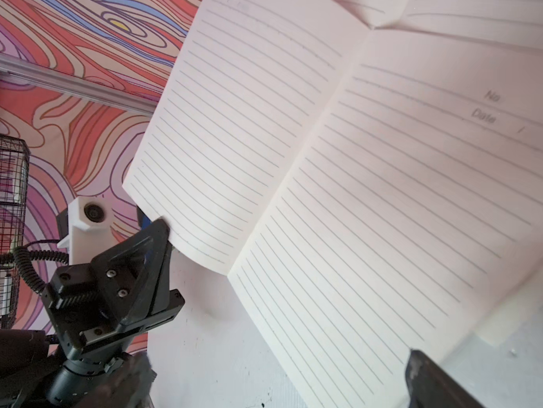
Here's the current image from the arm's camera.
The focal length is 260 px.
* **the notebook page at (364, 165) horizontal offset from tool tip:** 5.5 centimeters to the right.
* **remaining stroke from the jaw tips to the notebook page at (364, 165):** 11.2 centimeters.
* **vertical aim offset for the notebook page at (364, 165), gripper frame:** 3.7 centimeters up.
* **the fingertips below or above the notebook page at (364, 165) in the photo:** Below.
